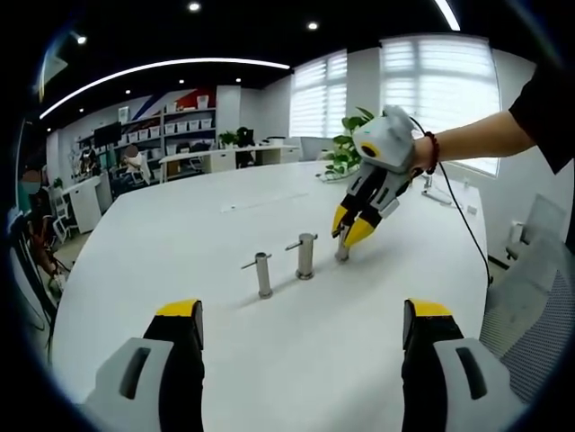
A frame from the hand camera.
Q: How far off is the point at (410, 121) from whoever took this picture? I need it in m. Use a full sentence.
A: The distance from the camera to the point at (410, 121) is 0.18 m.
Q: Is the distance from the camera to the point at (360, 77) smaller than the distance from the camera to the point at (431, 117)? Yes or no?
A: no
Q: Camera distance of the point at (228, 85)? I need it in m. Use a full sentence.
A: The camera sees the point at (228, 85) at a depth of 4.33 m.
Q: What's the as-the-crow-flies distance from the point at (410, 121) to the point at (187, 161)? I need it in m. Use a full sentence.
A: Going straight from the point at (410, 121) to the point at (187, 161) covers 4.79 m.
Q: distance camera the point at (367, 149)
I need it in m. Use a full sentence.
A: The depth of the point at (367, 149) is 0.22 m.
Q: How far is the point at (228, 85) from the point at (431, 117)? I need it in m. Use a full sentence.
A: The distance of the point at (228, 85) from the point at (431, 117) is about 5.28 m.
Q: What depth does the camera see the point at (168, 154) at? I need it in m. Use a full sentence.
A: The z-distance from the camera to the point at (168, 154) is 3.97 m.
